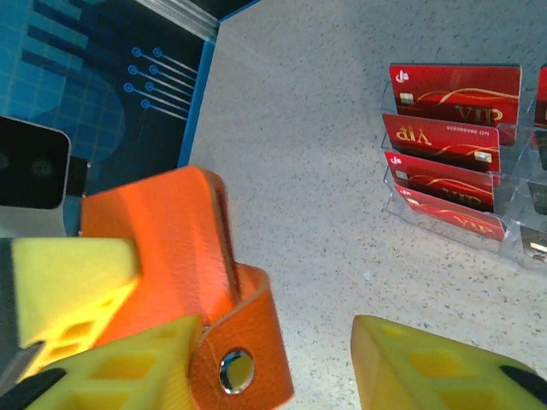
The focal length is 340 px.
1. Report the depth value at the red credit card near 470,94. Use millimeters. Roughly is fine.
about 212mm
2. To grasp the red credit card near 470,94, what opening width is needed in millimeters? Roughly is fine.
about 39mm
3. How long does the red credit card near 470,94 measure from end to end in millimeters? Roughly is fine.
about 83mm
